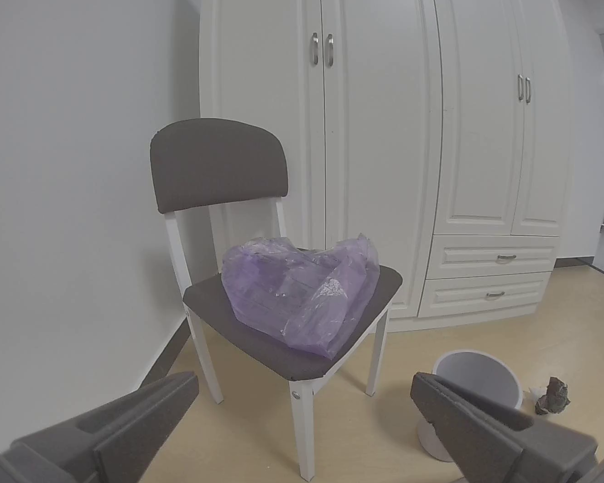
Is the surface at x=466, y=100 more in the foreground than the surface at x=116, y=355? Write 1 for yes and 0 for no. 0
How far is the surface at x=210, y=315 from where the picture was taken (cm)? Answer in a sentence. In camera coordinates, the surface at x=210, y=315 has a depth of 39.4 centimeters.
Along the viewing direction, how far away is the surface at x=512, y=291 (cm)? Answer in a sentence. The scene depth at the surface at x=512, y=291 is 87.4 centimeters.
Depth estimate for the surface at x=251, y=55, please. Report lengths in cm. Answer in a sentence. The depth of the surface at x=251, y=55 is 62.9 centimeters.
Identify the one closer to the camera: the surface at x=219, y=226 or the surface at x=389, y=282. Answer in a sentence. Between the surface at x=219, y=226 and the surface at x=389, y=282, the lens is nearest to the surface at x=389, y=282.
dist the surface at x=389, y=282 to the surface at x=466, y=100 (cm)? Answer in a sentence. The 3D distance between the surface at x=389, y=282 and the surface at x=466, y=100 comes to 71.3 centimeters.
